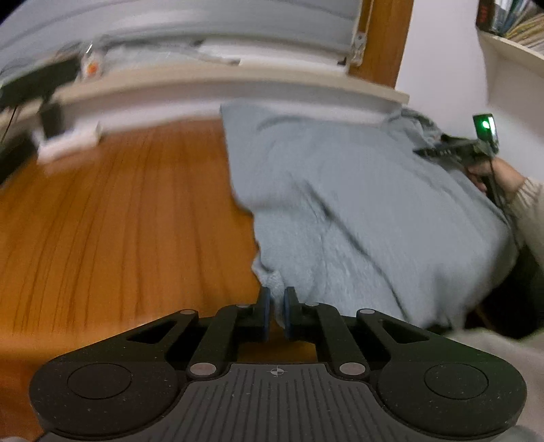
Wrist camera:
1. Is it the grey sweatshirt at (357,190) or the wooden floor at (119,221) that's farther from the camera?
The grey sweatshirt is further.
2. Which is farther away in this picture, the surface at (92,290) or the white power strip at (68,141)?
The white power strip at (68,141) is the more distant one.
3. What's the distance from my viewpoint to the surface at (87,363)? No need to be exact.
Looks like 2 inches.
